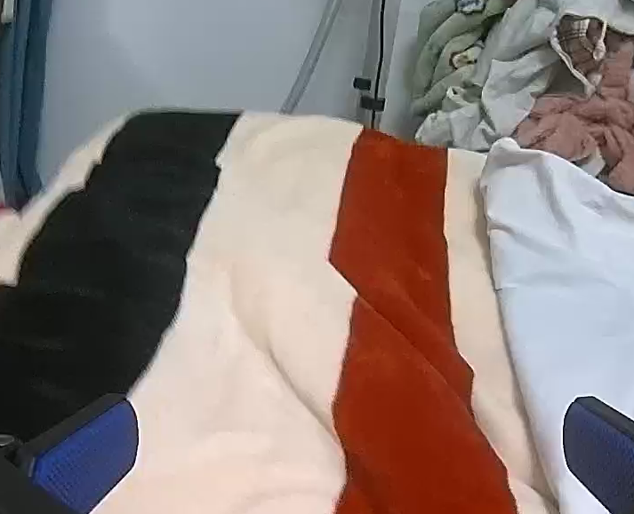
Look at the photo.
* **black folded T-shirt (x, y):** Not found.
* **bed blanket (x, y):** 258,318
